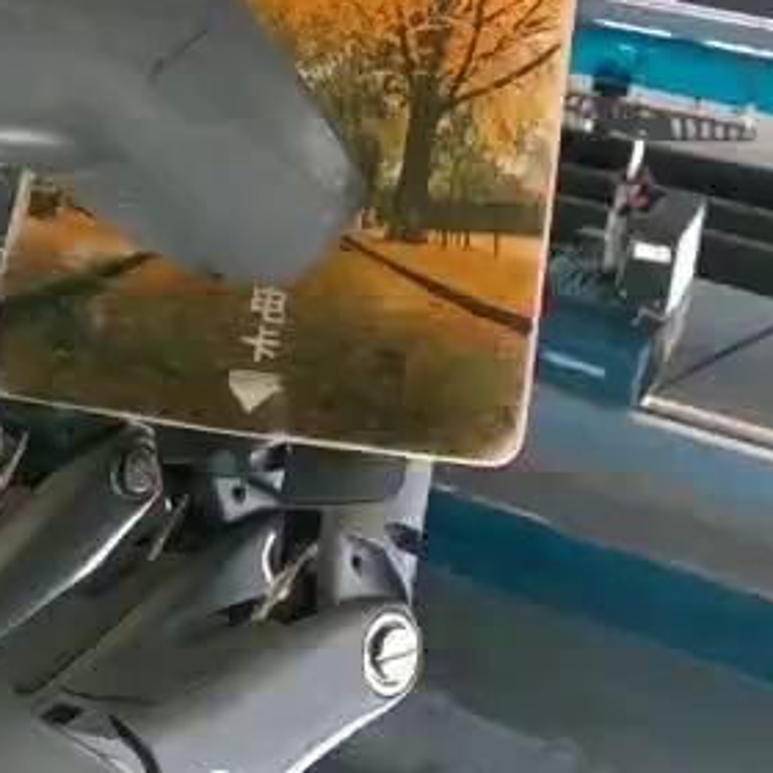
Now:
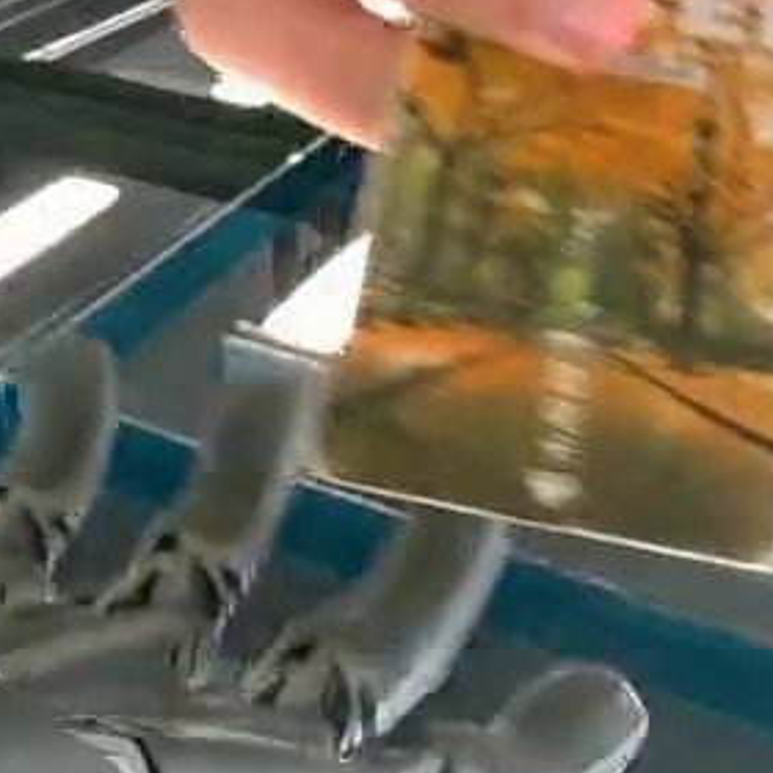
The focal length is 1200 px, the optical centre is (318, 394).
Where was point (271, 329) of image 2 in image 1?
hidden
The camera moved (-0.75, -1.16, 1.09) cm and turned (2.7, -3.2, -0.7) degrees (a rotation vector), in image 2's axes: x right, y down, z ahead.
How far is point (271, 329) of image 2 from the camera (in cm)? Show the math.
In image 1: hidden, so can't triangulate
Estimated depth ≈ 305.5 cm
